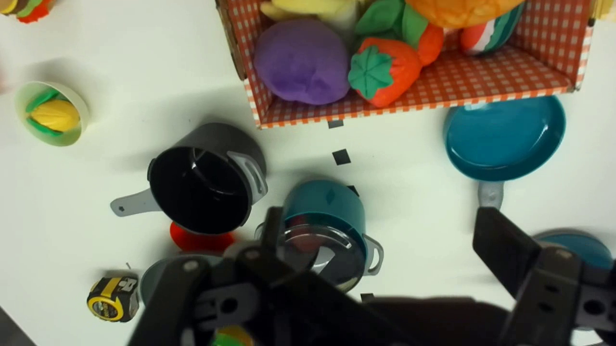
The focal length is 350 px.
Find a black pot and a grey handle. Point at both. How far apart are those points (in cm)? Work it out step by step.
Black pot: pixel (206, 173), depth ≈ 45.3 cm
Grey handle: pixel (137, 203), depth ≈ 41.0 cm
Difference in the image plane ≈ 7.5 cm
Depth difference = 45.3 - 41.0 = 4.3 cm
Total distance = sqrt(difference in the image plane^2 + depth difference^2) = sqrt(7.5^2 + 4.3^2) = 8.6 cm
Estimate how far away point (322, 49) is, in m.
0.274
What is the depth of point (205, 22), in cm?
37.1
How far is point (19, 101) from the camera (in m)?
0.408
